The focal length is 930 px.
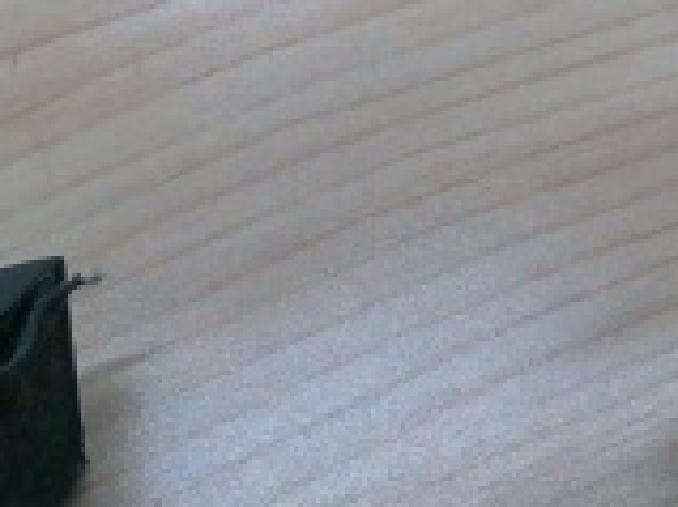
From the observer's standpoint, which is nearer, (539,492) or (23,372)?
(23,372)

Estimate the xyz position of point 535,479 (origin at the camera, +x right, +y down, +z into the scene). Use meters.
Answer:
(0.023, 0.026, 0.105)

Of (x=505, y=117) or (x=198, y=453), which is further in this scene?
(x=505, y=117)

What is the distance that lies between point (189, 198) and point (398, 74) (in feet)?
0.12

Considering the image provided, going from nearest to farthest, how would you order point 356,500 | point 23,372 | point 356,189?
1. point 23,372
2. point 356,500
3. point 356,189

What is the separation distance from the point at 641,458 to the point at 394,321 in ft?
0.11

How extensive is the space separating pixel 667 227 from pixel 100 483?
78 millimetres

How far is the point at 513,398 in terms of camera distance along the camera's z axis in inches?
4.33

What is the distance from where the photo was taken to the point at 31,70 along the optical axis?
132 mm

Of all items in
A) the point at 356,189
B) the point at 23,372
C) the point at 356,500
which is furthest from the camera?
the point at 356,189

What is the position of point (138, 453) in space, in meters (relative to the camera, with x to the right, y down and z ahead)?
(-0.023, 0.023, 0.106)

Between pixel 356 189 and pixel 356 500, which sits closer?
pixel 356 500

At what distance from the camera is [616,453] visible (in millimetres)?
107

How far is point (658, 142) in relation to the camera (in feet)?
0.42

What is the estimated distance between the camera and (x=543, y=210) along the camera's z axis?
123mm

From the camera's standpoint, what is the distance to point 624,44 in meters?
0.14

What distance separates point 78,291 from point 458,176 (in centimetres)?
5.2

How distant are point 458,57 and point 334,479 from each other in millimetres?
64

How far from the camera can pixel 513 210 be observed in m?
0.12

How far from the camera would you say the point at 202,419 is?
0.11 m

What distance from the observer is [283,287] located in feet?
0.38

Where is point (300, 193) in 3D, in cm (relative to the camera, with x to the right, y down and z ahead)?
(-0.5, -0.8, 12.3)

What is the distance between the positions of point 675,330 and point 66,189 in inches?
3.16
